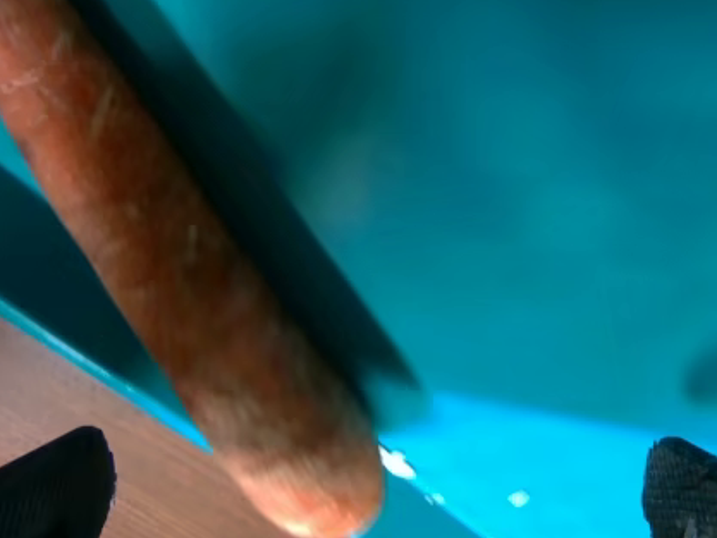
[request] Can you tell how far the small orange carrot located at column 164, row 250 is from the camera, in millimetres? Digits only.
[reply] 80
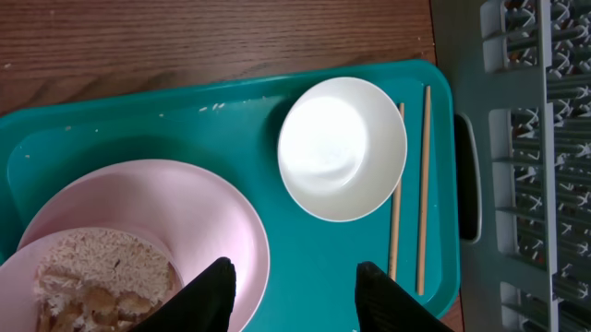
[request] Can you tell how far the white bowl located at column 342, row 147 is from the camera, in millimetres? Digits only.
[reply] 297
